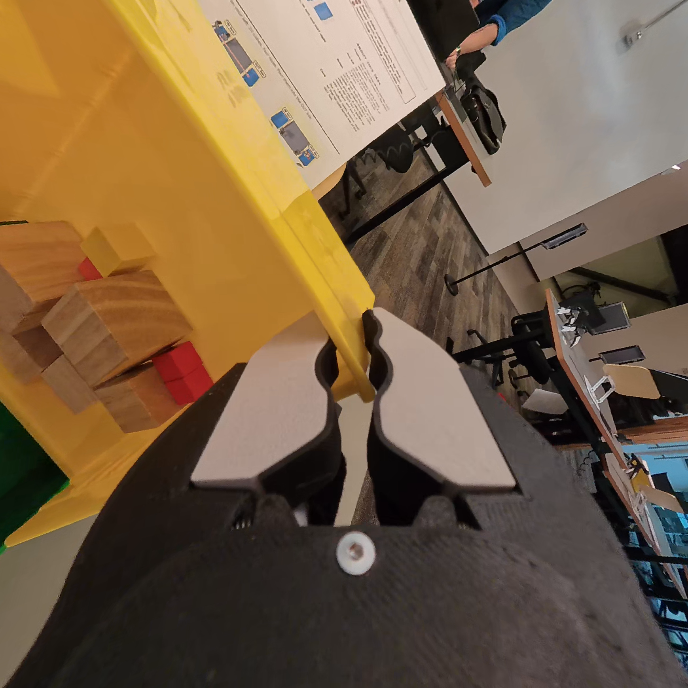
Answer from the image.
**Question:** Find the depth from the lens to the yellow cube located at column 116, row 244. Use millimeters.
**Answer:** Around 195mm

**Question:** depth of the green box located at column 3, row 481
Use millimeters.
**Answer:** Around 326mm

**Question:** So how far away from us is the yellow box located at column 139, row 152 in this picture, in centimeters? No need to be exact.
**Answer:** Around 18cm

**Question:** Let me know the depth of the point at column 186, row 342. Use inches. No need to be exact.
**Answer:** Around 9in

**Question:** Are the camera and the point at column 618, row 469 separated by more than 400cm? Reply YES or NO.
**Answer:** NO

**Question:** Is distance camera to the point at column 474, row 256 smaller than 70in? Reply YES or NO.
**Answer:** NO

